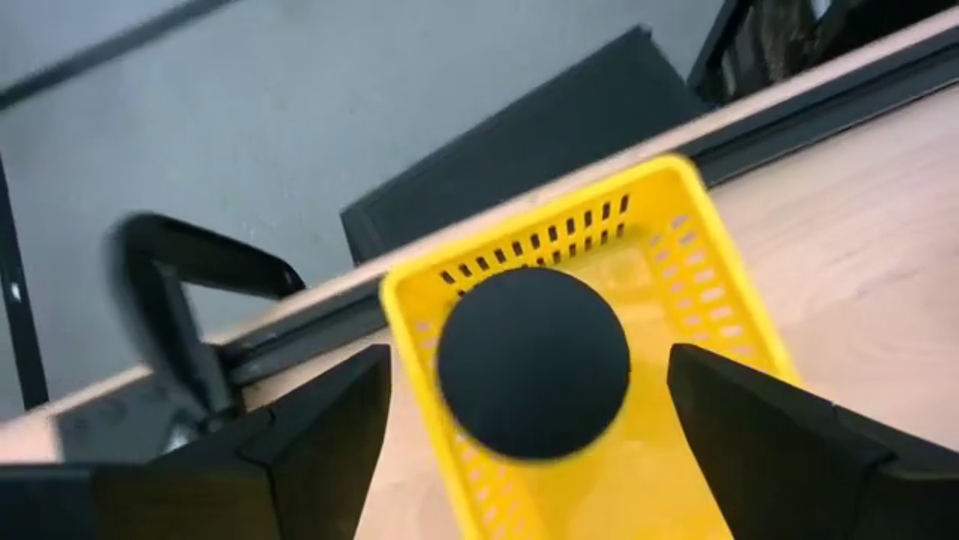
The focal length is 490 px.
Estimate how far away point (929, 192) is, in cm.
20.4
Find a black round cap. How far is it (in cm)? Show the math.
Pixel: (534, 350)
Edge pixels: (438, 363), (630, 363)
Size in the image = 630 - 438 = 192 px
Real size ≈ 4.7 cm
Depth = focal length * real size / size in the image = 490 * 4.7 / 192 = 12.0 cm
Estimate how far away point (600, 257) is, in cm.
21.8
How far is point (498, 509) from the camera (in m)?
0.179
